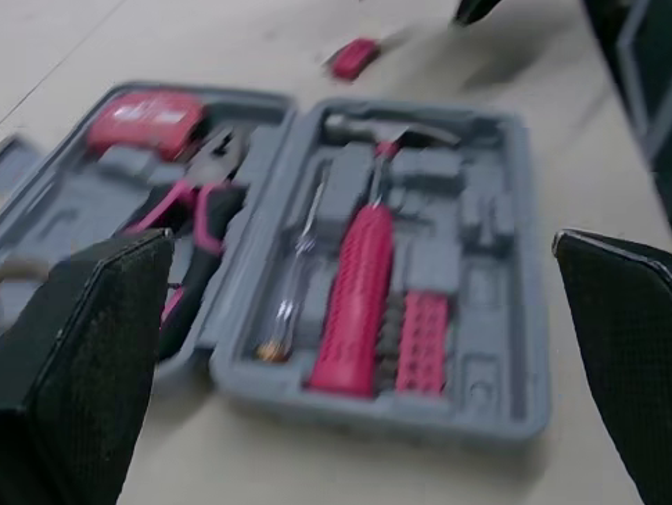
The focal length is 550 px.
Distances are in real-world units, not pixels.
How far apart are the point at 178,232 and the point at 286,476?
12.8cm

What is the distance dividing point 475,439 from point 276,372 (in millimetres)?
72

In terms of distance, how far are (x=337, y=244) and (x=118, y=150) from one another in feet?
0.436

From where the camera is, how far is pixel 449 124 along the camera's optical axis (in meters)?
0.306

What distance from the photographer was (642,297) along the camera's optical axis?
0.073 meters

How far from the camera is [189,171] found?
0.277 m

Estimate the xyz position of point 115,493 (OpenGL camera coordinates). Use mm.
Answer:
(-30, -32, -71)

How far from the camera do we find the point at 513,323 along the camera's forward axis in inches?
8.55

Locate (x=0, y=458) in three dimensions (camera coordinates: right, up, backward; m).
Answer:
(-0.035, -0.022, -0.055)

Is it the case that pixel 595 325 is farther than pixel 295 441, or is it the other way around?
pixel 295 441

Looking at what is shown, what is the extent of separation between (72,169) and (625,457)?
296 mm

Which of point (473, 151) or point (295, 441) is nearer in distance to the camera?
point (295, 441)

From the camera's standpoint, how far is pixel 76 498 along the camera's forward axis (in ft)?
0.204

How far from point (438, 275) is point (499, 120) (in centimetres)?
12.3

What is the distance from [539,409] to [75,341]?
16.0cm

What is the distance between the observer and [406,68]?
0.405 meters

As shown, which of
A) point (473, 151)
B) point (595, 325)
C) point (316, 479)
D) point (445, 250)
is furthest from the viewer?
point (473, 151)

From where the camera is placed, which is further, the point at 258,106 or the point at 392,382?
the point at 258,106

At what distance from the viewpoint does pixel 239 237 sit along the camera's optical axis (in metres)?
0.241

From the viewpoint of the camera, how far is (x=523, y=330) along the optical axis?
0.208 metres

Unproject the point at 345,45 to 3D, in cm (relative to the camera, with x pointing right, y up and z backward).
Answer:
(0.7, 15.4, -41.2)

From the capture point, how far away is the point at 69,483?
0.061 metres

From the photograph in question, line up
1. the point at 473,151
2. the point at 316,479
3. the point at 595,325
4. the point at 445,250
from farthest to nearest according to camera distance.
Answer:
the point at 473,151
the point at 445,250
the point at 316,479
the point at 595,325
